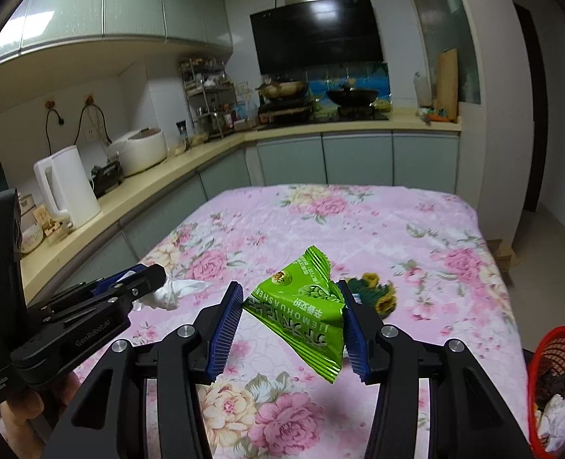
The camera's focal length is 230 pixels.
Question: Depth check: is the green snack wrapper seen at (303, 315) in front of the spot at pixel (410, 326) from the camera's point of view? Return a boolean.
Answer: true

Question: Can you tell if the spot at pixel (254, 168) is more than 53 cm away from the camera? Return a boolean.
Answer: true

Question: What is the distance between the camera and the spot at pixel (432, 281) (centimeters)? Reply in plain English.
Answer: The distance between the lens and the spot at pixel (432, 281) is 25.5 cm.

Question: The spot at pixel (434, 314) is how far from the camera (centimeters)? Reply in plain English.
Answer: The z-distance from the camera to the spot at pixel (434, 314) is 21.6 cm.

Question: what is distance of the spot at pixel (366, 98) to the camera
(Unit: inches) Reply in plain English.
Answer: From where the picture was taken, the spot at pixel (366, 98) is about 44.0 in away.

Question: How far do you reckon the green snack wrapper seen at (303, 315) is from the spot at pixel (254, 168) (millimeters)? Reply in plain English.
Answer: The distance of the green snack wrapper seen at (303, 315) from the spot at pixel (254, 168) is about 1287 mm.

